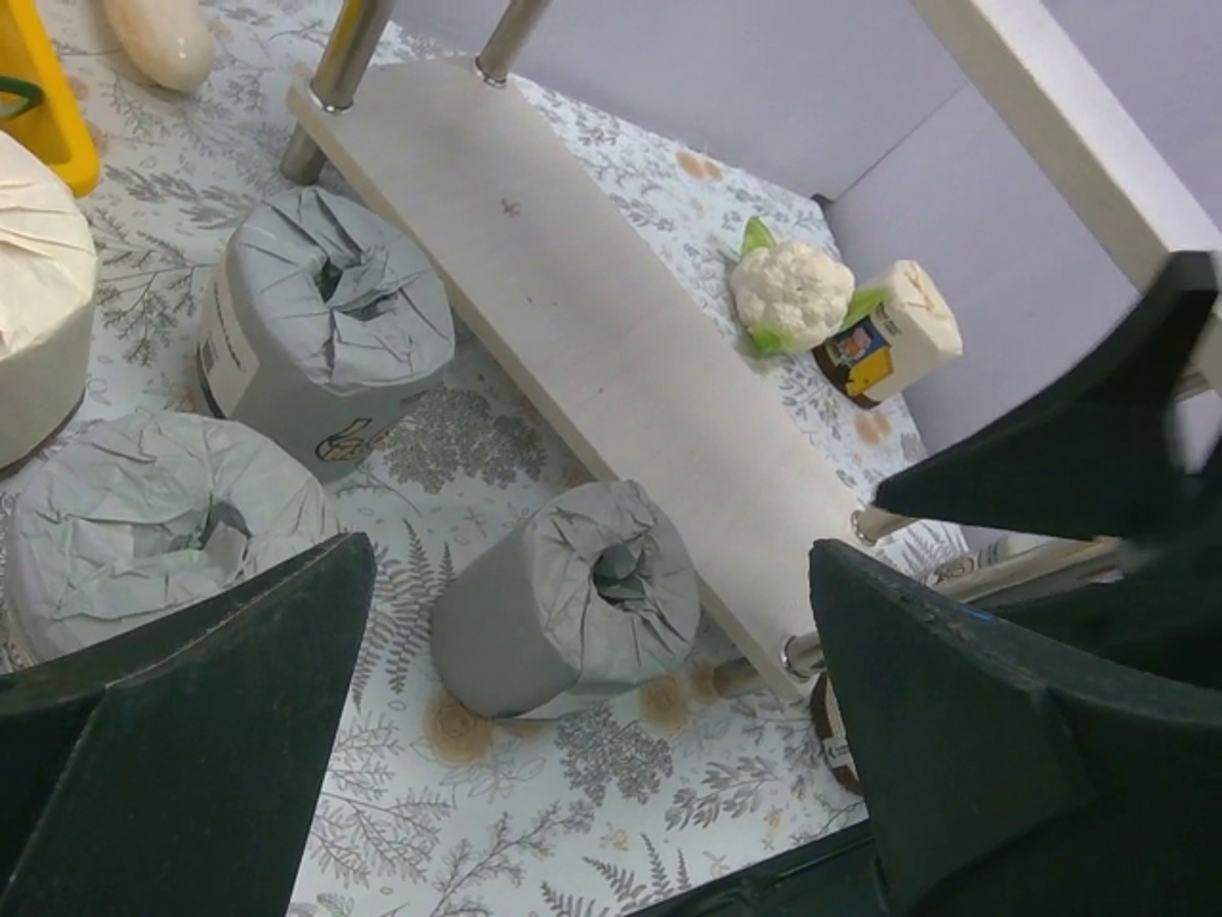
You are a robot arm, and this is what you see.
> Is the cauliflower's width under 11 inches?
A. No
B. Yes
B
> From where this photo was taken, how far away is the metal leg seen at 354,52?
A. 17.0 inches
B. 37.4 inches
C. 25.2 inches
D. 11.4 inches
A
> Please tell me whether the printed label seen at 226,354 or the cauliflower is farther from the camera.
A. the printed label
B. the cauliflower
B
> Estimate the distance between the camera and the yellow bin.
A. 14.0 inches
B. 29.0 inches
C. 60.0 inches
A
